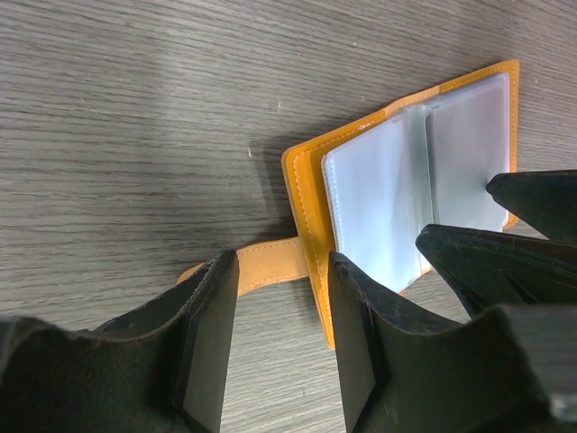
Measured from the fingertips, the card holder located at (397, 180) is 2.6 inches away.
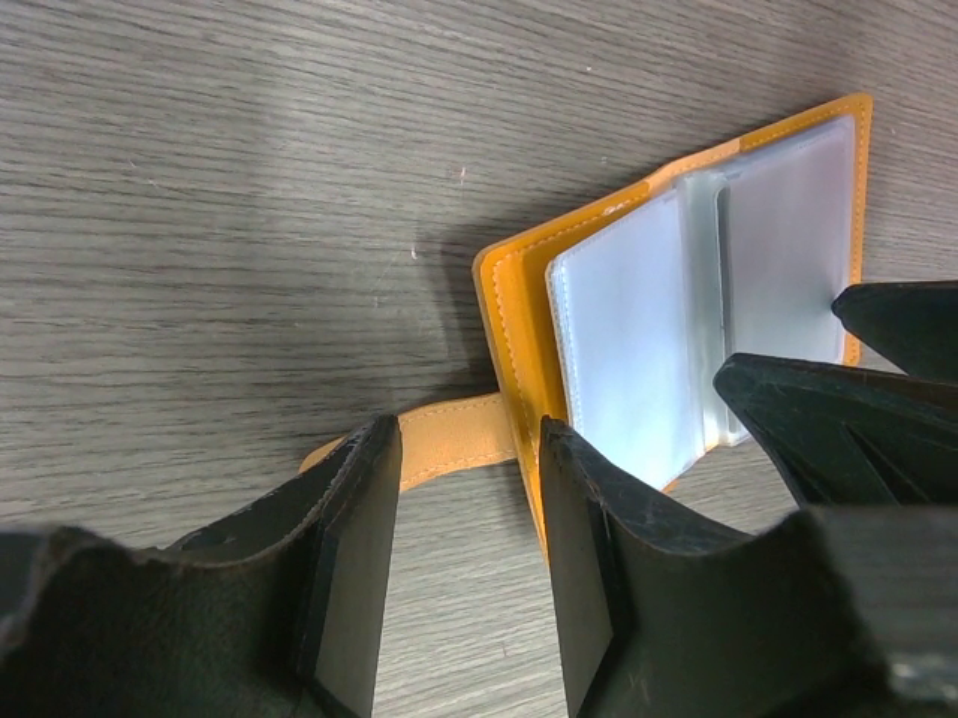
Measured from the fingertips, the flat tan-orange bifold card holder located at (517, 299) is 1.4 inches away.
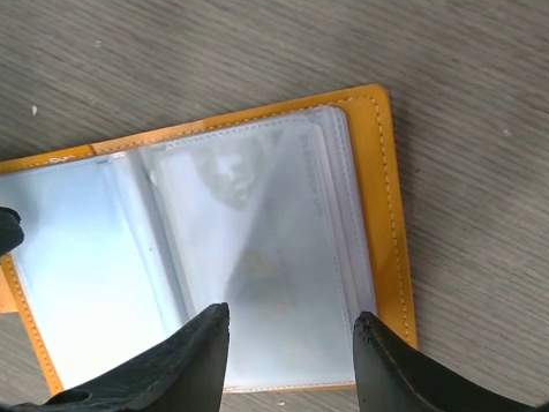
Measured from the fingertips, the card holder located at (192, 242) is 1.7 inches away.
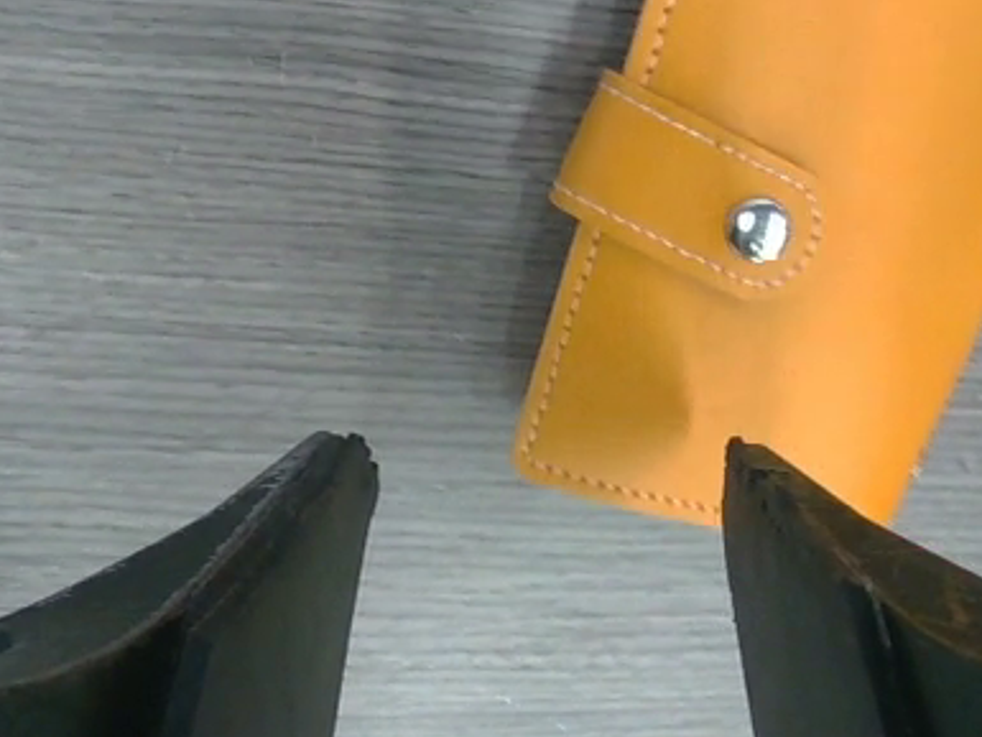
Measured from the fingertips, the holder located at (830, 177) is 2.4 inches away.
